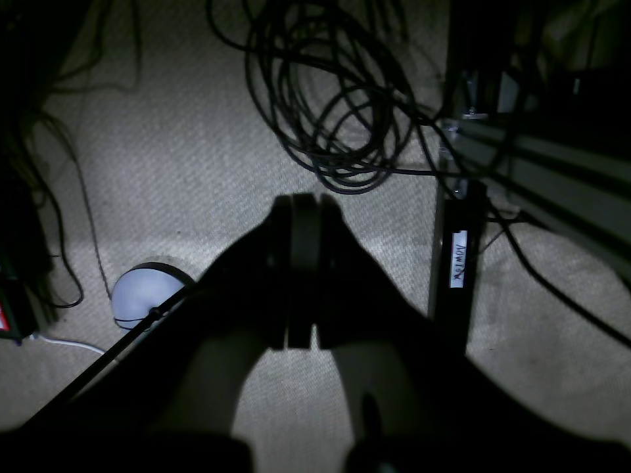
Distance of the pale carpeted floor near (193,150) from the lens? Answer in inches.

18 in

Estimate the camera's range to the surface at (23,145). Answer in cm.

50 cm

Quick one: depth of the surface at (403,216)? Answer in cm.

48 cm

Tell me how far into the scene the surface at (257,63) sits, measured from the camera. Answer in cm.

42 cm

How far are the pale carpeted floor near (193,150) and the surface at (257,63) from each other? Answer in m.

0.14 m

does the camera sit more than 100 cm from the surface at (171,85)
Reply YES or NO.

NO

